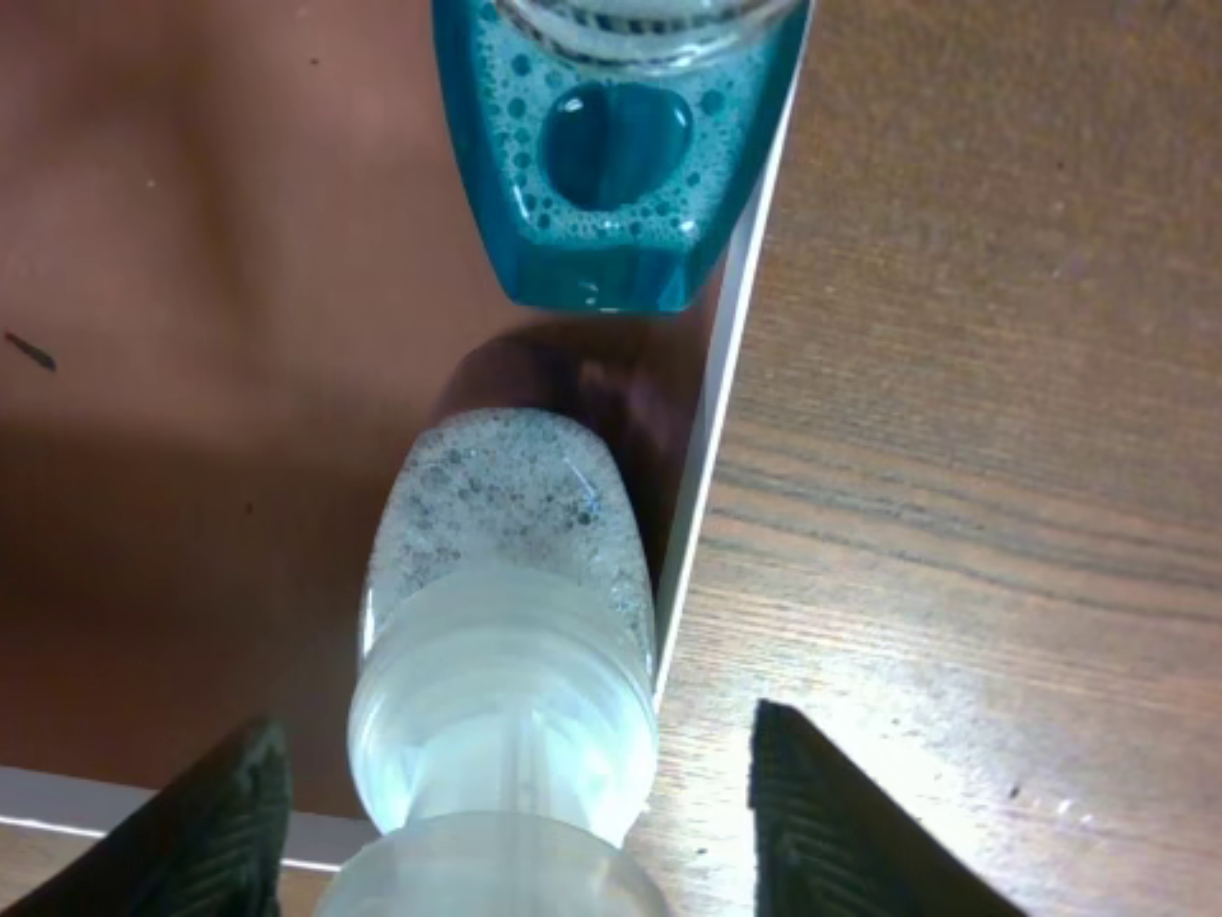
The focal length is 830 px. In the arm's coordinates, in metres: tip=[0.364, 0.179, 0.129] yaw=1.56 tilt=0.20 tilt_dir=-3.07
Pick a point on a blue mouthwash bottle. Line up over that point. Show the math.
Blue mouthwash bottle: pixel (612, 92)
Going straight down, the gripper lands at: (487, 759)
Error right in the image: about 0.012 m
Error up in the image: about 0.071 m
Image right, in the arm's axes = (cos(yaw), sin(yaw)) = (cos(1.56), sin(1.56)) = (0.011, 1.000)
Image up, in the arm's axes = (-sin(yaw), cos(yaw)) = (-1.000, 0.011)
Move = error right * image right + error up * image up = 0.012 * (0.011, 1.000) + 0.071 * (-1.000, 0.011) = (-0.071, 0.013) m
Goal = tip + move = (0.364, 0.179) + (-0.071, 0.013) = (0.293, 0.192) m
Length of the move = sqrt((-0.071)^2 + 0.013^2) = 0.072 m
Already lined up (within 0.02 m)? 0.072 >= 0.02, so no
